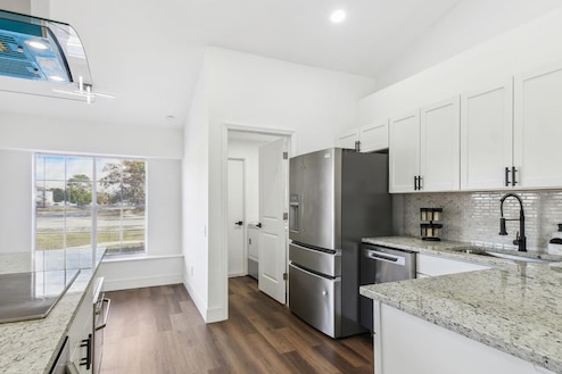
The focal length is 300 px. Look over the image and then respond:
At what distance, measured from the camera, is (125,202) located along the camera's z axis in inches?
195

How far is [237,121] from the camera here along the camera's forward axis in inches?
131

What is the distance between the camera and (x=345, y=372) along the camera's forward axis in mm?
2177

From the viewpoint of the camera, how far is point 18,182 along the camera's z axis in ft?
14.4

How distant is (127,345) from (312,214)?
208 centimetres

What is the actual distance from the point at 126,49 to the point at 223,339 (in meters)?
2.99

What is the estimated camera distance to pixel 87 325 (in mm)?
1355

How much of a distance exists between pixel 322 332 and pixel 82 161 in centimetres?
431

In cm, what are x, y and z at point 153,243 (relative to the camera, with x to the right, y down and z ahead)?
(-210, 95, 498)

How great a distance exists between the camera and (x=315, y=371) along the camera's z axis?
7.22 feet

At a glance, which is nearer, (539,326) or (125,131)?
(539,326)

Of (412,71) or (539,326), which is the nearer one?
(539,326)

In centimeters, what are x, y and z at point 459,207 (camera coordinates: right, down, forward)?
(165, 20, 276)

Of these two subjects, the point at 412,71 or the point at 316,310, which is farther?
the point at 412,71

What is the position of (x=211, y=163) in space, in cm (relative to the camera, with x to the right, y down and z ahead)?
(-73, -24, 320)

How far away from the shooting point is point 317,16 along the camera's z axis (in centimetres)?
307

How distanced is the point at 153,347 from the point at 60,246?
289 cm

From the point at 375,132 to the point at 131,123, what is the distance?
369 cm

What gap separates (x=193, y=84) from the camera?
3.98m

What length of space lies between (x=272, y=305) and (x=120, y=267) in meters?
2.43

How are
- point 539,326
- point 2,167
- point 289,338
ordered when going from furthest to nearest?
point 2,167
point 289,338
point 539,326

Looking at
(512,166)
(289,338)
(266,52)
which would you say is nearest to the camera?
(512,166)

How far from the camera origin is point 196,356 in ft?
8.04
